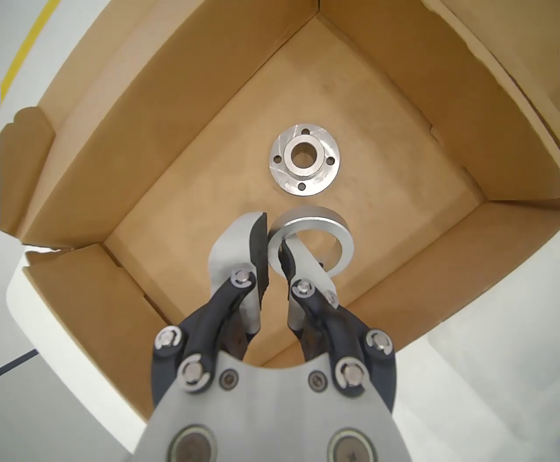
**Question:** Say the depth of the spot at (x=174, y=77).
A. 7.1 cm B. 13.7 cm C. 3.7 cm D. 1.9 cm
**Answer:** B.

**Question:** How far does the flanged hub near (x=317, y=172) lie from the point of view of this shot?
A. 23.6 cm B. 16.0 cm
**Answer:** B.

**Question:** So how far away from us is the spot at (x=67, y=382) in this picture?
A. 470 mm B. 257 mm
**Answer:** B.

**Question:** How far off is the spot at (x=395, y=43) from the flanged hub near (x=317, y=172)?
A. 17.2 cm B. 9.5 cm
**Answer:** B.

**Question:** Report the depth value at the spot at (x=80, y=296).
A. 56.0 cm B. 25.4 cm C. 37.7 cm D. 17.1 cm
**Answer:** D.

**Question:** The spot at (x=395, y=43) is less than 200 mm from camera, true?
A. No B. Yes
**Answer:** B.

